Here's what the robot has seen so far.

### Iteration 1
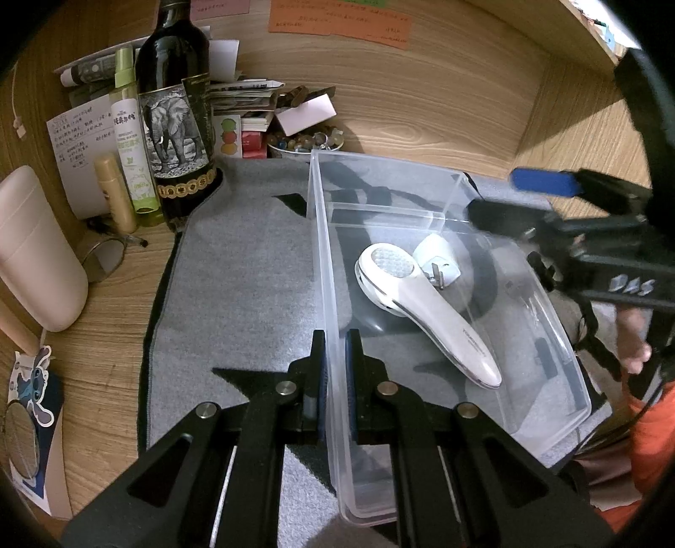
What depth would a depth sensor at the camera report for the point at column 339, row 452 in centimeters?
around 8.3 cm

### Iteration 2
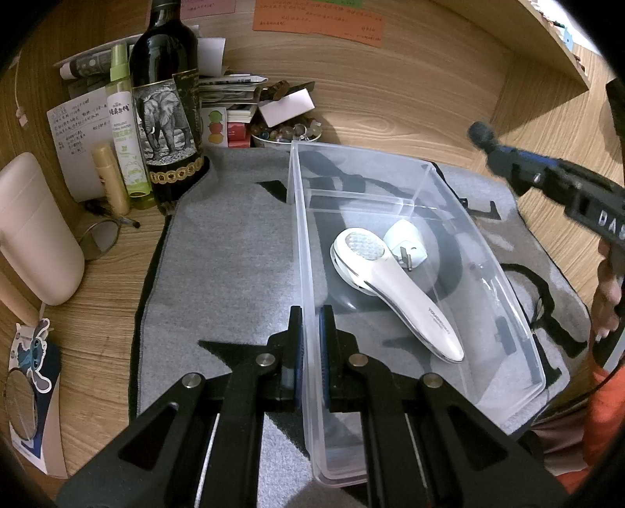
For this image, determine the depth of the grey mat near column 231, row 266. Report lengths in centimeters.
around 20.6 cm
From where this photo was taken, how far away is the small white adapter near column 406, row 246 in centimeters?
around 20.7 cm
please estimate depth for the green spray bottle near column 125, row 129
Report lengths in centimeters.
around 17.4 cm
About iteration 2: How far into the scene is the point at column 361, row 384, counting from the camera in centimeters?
around 7.0 cm
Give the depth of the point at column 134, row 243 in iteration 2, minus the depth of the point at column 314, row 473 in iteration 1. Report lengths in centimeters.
9.7 cm
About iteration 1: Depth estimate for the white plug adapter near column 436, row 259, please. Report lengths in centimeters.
around 20.8 cm
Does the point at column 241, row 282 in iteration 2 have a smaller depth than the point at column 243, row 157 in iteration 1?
yes
